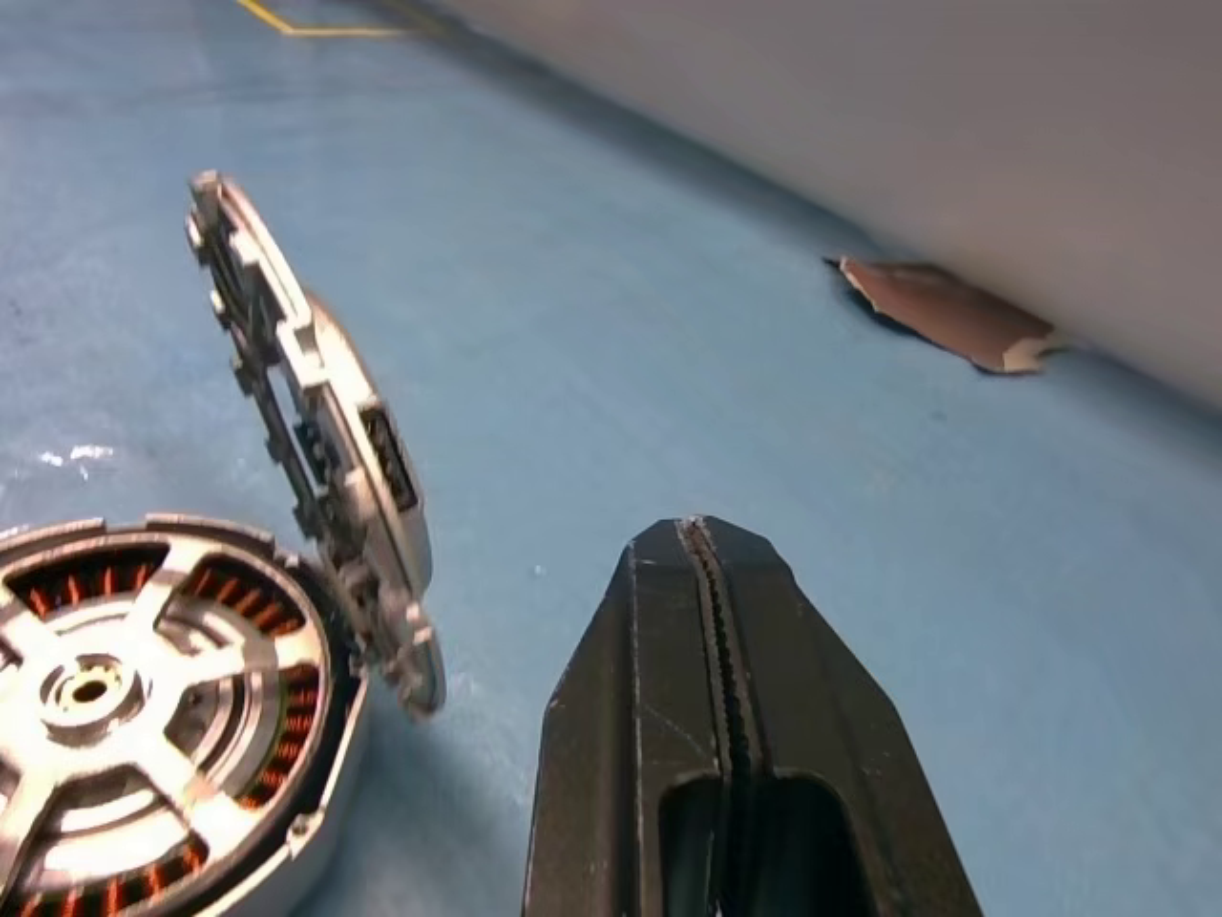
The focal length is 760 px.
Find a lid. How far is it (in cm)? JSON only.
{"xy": [333, 438], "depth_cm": 11.4}
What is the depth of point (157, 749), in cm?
14.0
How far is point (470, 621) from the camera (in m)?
0.227
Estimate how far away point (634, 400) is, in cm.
34.9
